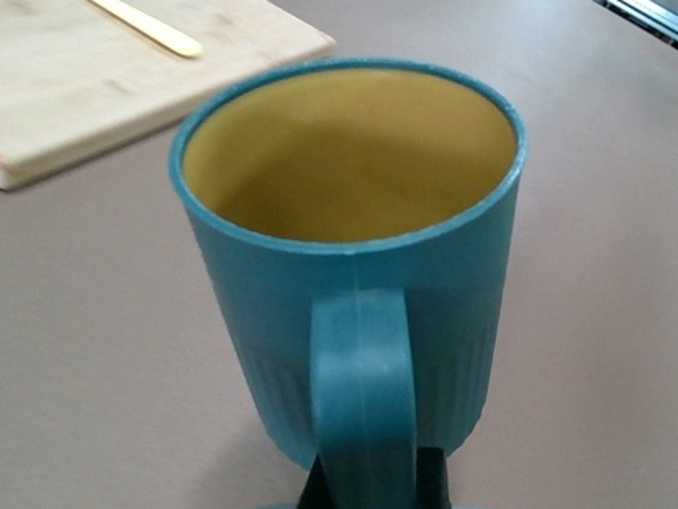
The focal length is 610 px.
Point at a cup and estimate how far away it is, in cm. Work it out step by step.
Position in the image: (346, 186)
Edges: (314, 63), (456, 446)
Apparent size = √((456 - 314)² + (446 - 63)²) = 408 px
Physical size ≈ 10.6 cm
Distance = focal length · physical size / apparent size = 610 · 10.6 / 408 = 15.8 cm
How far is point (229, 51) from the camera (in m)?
0.451
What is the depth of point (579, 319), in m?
0.398
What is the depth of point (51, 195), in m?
0.294
